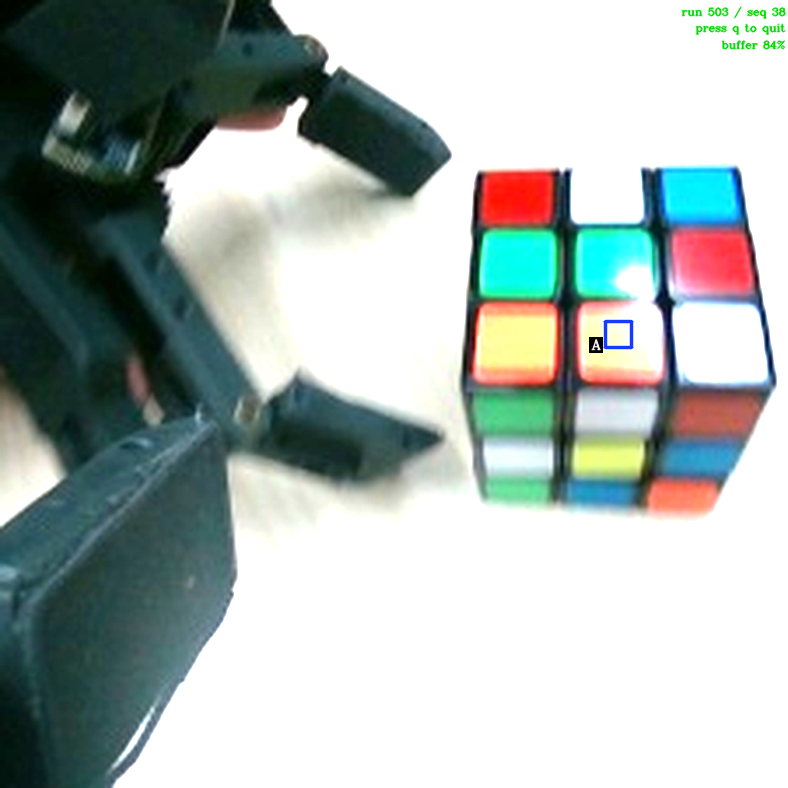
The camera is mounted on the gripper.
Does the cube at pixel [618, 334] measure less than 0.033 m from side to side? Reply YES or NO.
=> NO
